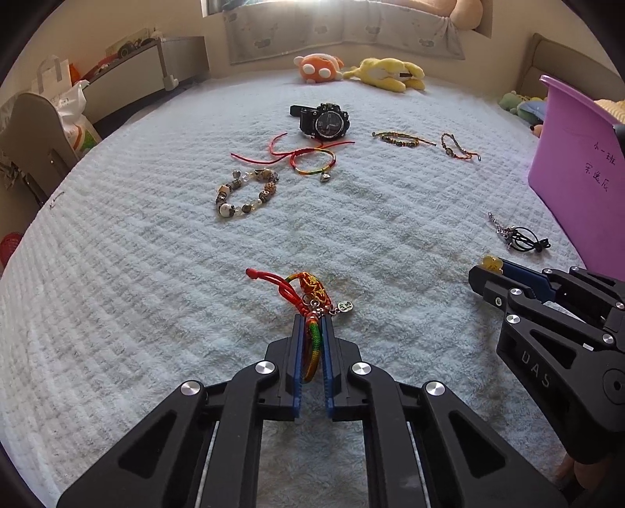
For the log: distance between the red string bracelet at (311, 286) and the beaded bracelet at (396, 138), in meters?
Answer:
approx. 0.278 m
